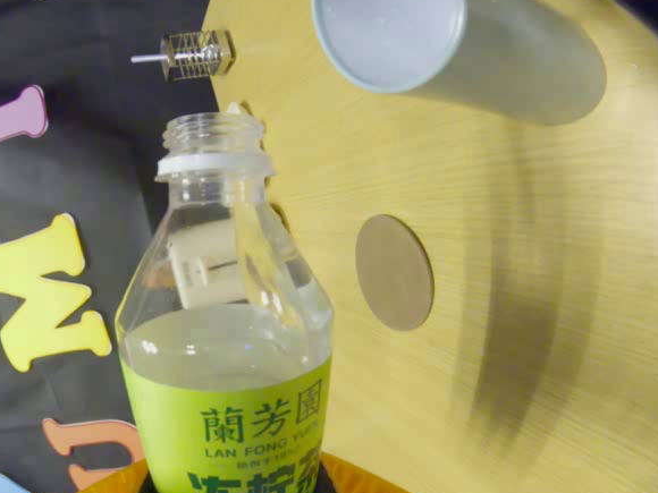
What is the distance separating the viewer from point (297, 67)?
41.1 cm

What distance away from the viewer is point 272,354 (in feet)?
0.26

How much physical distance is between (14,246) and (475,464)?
0.88m

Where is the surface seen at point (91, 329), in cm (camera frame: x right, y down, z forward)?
(-49.5, 18.8, 63.1)

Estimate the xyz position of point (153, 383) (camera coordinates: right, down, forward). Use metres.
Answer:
(-0.040, 0.036, 0.073)

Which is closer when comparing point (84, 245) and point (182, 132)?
point (182, 132)

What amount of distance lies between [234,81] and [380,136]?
1.369 feet

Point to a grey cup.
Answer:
(448, 25)

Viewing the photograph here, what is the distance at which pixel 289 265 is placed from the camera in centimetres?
9.4

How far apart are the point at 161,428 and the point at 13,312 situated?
80.2 centimetres

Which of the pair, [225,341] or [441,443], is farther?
[441,443]

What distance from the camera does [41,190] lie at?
580mm

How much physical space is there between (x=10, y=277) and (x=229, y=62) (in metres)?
0.67

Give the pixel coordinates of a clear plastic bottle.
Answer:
(227,347)

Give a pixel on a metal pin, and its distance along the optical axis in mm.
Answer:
(193,54), 482 mm

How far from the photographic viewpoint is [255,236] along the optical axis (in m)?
0.09

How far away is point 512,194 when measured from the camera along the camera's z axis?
20.2 cm

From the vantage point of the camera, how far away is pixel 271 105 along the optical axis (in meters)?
0.51

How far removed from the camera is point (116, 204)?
64.3cm

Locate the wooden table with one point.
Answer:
(590, 347)

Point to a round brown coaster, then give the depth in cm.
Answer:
[394, 272], 35.1 cm

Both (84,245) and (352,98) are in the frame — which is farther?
(84,245)
